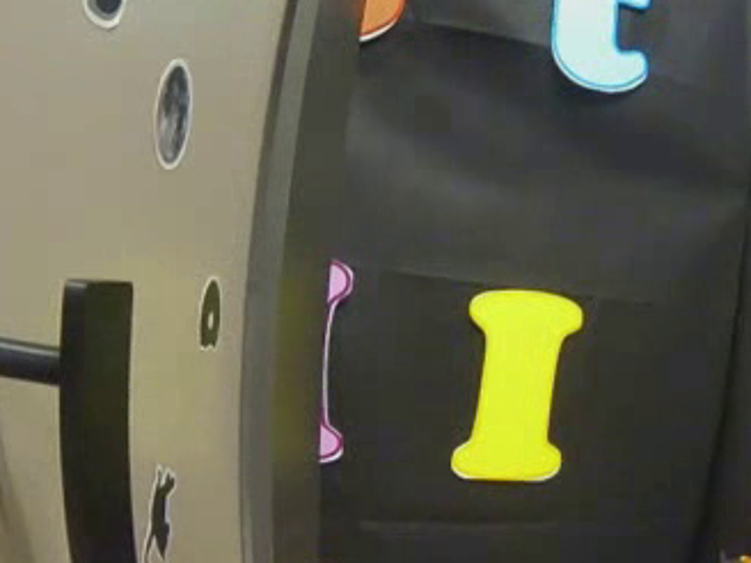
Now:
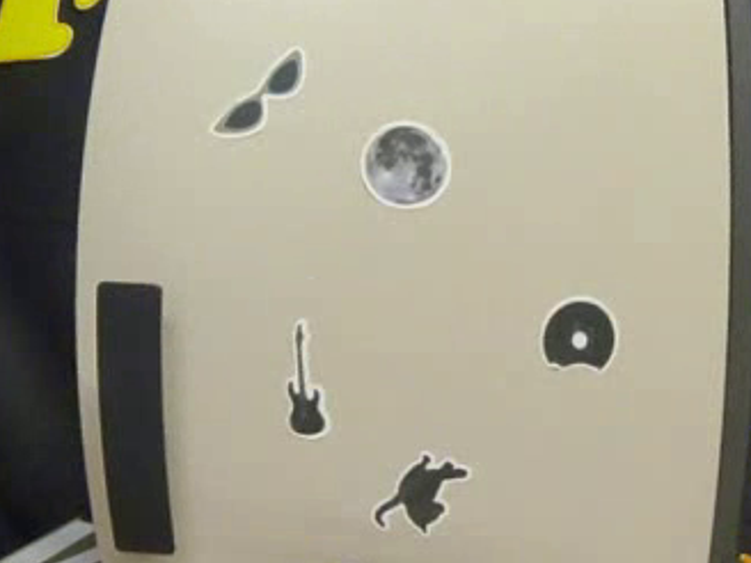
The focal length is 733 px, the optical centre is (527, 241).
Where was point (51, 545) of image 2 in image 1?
out of view
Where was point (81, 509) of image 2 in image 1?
out of view
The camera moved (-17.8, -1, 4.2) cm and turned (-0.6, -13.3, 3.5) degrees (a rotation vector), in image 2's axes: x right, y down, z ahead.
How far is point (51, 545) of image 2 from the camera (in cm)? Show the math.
Same point in image 1: out of view, so can't triangulate
Depth by eye ≈ 48.8 cm
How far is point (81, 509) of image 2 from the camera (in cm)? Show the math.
Same point in image 1: out of view, so can't triangulate
Depth by eye ≈ 73.7 cm
